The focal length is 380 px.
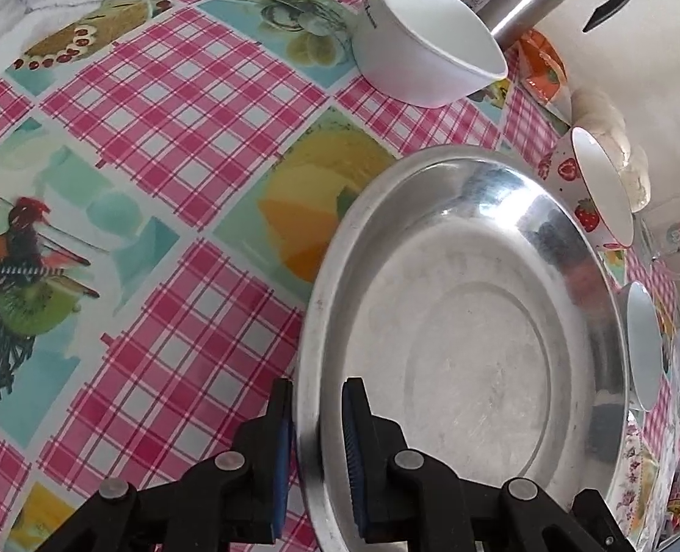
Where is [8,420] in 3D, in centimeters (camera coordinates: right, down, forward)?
(-12.8, 5.5, 9.4)

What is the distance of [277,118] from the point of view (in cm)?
19.6

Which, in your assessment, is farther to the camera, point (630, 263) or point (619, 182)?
point (630, 263)

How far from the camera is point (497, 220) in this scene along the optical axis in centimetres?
19.7

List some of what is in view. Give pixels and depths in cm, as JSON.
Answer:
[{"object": "steel plate", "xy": [474, 363], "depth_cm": 17.6}, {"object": "tablecloth", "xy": [169, 119], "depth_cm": 16.6}]

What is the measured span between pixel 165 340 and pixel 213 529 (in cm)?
10.0

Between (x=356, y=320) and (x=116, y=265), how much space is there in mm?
103

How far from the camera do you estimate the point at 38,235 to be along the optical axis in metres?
0.12

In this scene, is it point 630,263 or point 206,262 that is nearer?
point 206,262

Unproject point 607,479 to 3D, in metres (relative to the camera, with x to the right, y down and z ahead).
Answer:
(0.173, 0.124, 0.166)

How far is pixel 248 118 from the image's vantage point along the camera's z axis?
0.615 ft

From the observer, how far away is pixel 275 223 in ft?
0.58

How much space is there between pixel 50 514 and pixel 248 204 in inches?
6.58

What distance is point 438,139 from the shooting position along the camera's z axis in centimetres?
25.6

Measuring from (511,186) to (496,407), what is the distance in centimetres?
11.7

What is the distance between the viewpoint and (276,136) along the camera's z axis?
7.56 inches

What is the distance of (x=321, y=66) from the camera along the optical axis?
0.738ft

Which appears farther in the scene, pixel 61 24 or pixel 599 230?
pixel 599 230
